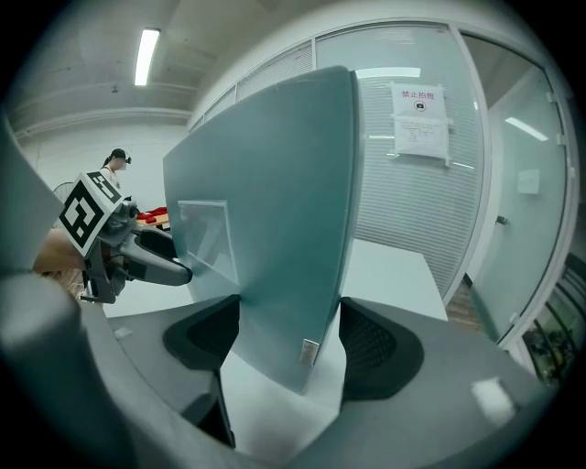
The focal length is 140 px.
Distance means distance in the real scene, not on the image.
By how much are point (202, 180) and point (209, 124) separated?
0.035 meters

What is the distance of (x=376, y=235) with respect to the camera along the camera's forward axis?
803 mm

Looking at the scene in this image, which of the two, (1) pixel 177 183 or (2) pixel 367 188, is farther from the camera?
(2) pixel 367 188

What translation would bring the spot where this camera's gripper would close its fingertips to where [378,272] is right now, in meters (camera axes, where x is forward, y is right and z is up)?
(0.306, 0.299, -0.086)

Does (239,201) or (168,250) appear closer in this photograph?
(239,201)

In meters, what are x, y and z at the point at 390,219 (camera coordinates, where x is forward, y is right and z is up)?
(0.730, 0.593, 0.071)

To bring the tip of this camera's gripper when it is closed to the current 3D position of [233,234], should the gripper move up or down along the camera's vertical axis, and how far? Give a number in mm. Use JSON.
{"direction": "up", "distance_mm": 51}

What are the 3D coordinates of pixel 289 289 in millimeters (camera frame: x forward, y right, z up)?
(65, -1, -29)

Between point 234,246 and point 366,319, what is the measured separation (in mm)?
79

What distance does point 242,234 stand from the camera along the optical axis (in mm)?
69

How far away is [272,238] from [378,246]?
2.289 ft

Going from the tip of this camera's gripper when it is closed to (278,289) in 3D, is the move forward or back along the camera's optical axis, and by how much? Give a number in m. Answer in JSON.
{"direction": "back", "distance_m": 0.038}

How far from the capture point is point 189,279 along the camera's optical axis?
138mm

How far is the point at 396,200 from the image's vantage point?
2.233 feet

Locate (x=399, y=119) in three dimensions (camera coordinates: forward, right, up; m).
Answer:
(0.523, 0.597, 0.619)

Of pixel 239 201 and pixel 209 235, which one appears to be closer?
pixel 239 201

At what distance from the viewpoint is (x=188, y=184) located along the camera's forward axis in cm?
8.9

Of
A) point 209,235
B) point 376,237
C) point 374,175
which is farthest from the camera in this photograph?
point 376,237

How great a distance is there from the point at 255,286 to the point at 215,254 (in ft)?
0.129

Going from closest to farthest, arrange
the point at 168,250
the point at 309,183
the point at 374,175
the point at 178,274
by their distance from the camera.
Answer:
the point at 309,183
the point at 178,274
the point at 168,250
the point at 374,175

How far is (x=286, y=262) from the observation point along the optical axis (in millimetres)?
60

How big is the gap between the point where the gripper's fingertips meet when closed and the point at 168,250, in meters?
0.214

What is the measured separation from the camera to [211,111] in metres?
1.596

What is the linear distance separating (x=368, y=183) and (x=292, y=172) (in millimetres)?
890

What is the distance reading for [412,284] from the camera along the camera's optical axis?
335 millimetres

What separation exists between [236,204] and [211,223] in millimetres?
32

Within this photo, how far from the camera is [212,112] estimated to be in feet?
5.205
